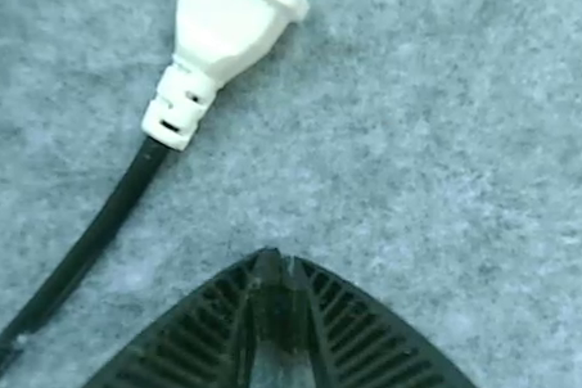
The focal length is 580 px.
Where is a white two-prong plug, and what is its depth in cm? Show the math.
Pixel: (237, 7)
Endpoints: (177, 6), (281, 33)
Span in the image = √((281 − 177)² + (33 − 6)²) = 107 px
Real span ≈ 2.0 cm
Depth = focal length × real span ÷ span in the image = 580 × 2.0 ÷ 107 = 10.8 cm
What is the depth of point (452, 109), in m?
0.122
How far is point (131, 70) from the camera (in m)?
0.120
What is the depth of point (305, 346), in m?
0.110
